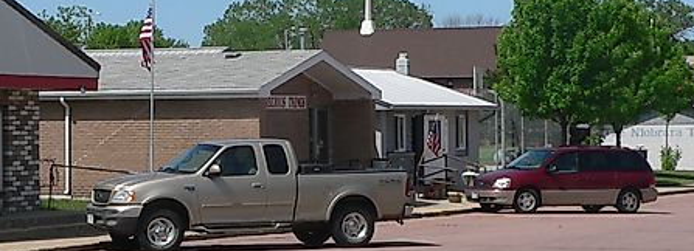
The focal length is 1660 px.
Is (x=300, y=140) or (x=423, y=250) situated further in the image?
(x=300, y=140)

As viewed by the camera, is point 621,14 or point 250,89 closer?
point 250,89

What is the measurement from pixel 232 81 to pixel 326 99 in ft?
14.3

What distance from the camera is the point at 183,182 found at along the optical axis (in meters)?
25.4

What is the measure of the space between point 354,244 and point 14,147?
7378 mm

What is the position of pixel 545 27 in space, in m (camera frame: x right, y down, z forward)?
(6.78, -3.38, 57.34)

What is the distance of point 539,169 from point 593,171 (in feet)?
4.33

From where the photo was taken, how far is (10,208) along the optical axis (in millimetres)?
30582

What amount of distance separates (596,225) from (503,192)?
17.3 ft

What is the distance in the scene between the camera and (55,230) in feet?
94.5

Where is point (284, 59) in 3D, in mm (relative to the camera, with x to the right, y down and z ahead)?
(-1520, -1616, 40712)

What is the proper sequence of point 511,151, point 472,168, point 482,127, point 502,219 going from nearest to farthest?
1. point 502,219
2. point 472,168
3. point 511,151
4. point 482,127

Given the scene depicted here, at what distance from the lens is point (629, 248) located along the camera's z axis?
90.0 ft

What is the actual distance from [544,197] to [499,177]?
3.86 feet

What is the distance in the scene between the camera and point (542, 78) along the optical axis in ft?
187

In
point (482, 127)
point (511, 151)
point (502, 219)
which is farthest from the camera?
point (482, 127)

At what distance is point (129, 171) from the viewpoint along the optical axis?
39.0m

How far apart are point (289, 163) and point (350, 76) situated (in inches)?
580

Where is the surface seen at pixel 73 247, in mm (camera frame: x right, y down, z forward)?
(-4351, 1945, 26336)

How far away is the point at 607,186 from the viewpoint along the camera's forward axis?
40.0m

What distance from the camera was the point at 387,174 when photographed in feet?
89.2

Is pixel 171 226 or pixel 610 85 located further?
pixel 610 85

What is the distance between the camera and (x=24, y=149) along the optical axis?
30.8 meters
